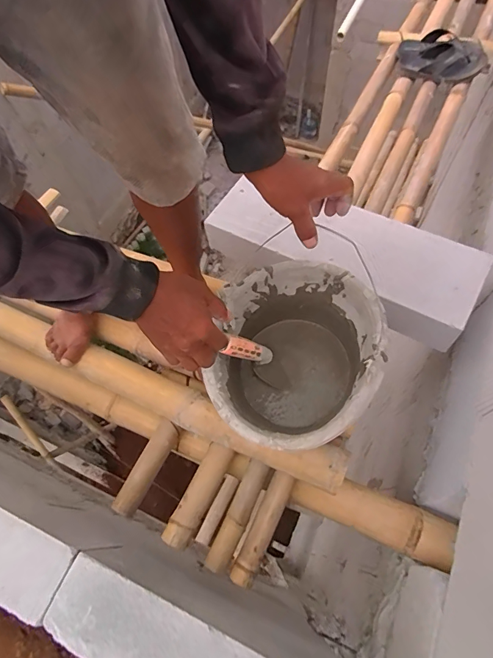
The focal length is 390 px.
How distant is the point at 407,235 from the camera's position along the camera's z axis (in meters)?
0.86

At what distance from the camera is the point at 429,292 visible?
2.653 feet

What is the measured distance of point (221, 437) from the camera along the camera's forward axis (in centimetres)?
71.9

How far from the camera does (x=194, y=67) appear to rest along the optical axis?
0.37m

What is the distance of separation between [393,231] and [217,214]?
40.2cm

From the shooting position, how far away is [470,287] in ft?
2.55

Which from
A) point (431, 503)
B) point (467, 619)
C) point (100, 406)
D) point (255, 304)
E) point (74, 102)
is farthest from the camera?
point (100, 406)

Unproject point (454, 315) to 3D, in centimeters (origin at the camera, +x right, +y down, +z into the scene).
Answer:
(39.6, -2.5, 76.2)

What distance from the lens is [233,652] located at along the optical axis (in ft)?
1.59

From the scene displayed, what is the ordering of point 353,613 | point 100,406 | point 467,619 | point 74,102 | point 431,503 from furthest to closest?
1. point 353,613
2. point 100,406
3. point 431,503
4. point 467,619
5. point 74,102

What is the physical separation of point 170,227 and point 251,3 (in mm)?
344

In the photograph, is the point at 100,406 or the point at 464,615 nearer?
the point at 464,615

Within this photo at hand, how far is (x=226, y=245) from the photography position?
3.166 ft

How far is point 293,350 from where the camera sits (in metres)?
0.73

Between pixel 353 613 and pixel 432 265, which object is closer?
pixel 432 265

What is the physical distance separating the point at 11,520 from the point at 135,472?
25.6 centimetres

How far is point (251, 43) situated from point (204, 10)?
0.04 meters

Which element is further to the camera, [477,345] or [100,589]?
[477,345]

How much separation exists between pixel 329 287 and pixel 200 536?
496 mm

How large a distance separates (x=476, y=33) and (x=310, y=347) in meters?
1.39

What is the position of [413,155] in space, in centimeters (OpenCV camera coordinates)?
(47.8, -49.6, 114.8)

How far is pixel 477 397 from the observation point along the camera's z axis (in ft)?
2.47

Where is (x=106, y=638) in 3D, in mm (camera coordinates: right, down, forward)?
(-180, 398, 498)
